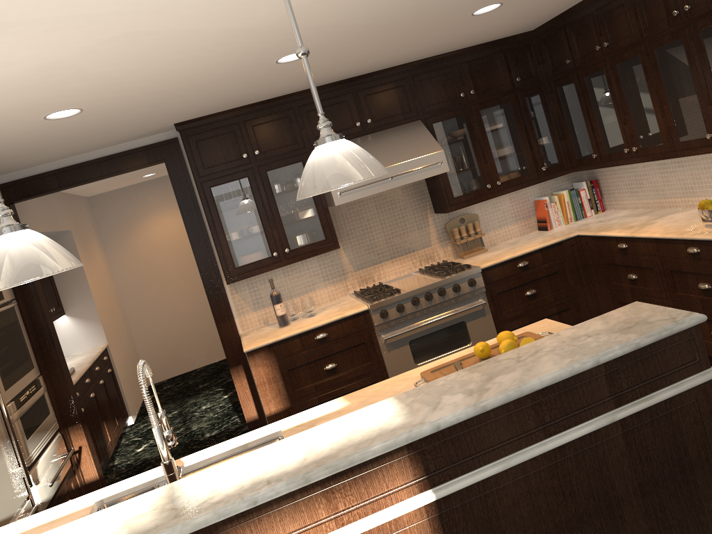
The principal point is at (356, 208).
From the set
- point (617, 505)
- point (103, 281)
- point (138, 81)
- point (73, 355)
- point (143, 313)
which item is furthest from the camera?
point (143, 313)

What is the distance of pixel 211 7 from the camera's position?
7.54 feet

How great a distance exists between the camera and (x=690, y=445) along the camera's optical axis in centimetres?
197

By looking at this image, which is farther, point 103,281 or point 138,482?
point 103,281

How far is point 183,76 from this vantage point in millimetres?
3213

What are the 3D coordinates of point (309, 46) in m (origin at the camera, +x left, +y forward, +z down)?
(0.26, 3.39, -0.89)

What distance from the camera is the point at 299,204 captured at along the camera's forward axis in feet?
15.5

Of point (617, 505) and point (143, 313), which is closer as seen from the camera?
point (617, 505)

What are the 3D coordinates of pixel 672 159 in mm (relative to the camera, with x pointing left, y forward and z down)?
(-2340, 4545, -366)

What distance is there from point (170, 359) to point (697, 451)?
723 cm

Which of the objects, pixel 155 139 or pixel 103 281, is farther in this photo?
pixel 103 281

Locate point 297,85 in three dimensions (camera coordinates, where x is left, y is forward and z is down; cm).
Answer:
(42, 445, -90)

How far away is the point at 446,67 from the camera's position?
5.01 metres

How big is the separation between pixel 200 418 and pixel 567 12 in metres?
4.96

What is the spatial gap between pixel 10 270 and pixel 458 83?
3995 millimetres

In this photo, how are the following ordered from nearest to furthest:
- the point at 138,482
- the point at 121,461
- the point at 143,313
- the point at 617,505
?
the point at 617,505
the point at 138,482
the point at 121,461
the point at 143,313

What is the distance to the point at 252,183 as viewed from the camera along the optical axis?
15.2ft

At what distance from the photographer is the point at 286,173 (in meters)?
4.70

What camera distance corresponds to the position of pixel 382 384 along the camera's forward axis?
9.00 feet

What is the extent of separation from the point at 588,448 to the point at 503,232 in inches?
143

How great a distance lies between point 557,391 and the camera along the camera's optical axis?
1.86 metres

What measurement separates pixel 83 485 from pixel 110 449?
96 cm

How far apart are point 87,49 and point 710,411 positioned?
2.54 meters
